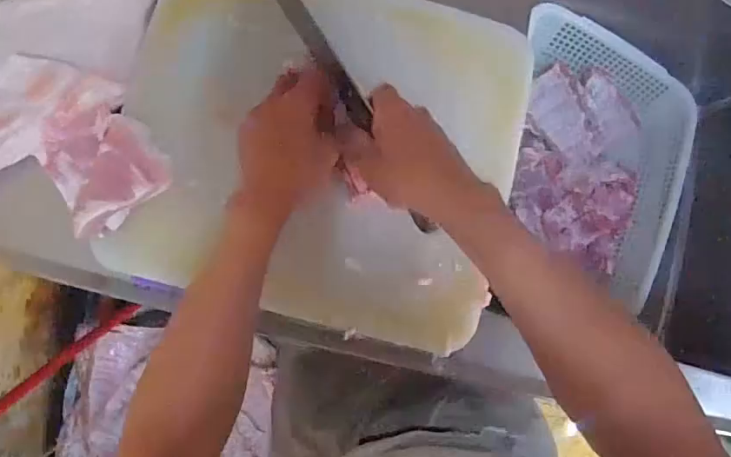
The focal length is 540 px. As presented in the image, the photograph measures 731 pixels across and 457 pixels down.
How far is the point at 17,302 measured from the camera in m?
0.95

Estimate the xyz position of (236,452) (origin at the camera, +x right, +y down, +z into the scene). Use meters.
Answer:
(-0.294, 0.510, 1.122)

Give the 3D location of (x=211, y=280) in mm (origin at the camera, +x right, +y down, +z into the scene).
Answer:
(-112, 37, 379)

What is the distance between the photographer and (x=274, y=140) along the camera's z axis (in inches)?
16.80

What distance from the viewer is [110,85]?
50.3 centimetres

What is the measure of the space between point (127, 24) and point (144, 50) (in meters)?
0.04

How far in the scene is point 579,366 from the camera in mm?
327

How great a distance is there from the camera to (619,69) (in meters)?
0.83

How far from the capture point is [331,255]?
0.49m

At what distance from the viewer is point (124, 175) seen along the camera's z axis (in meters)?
0.48

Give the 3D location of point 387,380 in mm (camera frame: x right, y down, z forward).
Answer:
(25, 166, 572)

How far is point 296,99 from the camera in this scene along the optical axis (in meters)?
0.44

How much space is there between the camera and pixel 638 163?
85.1cm
